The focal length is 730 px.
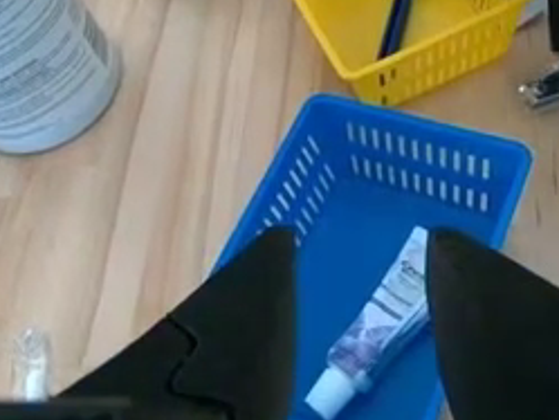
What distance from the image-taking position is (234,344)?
7.1 cm

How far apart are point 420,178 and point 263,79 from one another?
0.134 m

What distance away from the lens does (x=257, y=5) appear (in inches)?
19.20

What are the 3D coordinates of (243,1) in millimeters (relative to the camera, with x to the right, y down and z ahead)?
(-25, -145, 492)

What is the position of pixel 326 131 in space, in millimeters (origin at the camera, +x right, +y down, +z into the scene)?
(24, -41, 374)

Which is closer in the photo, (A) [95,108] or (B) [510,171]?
(B) [510,171]

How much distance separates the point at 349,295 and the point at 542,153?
127mm

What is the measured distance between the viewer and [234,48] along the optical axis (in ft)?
1.551

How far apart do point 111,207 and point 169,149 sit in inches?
1.94

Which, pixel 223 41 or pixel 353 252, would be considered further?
pixel 223 41

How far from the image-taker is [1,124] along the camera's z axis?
1.447 feet

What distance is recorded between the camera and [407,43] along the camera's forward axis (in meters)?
0.432

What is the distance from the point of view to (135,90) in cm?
47.6

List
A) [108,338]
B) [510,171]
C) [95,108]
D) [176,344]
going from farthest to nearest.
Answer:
[95,108]
[108,338]
[510,171]
[176,344]

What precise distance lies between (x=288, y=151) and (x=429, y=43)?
0.092m

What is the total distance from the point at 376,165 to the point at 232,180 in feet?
0.294

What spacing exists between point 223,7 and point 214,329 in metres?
0.448

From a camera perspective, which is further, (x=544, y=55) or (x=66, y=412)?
(x=544, y=55)

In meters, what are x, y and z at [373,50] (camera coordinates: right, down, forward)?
(0.058, -0.098, 0.436)

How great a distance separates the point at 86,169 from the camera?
45.4cm

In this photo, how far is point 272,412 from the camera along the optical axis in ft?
0.285

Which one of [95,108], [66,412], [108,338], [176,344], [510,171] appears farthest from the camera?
[95,108]

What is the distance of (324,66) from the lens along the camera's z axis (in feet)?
1.463
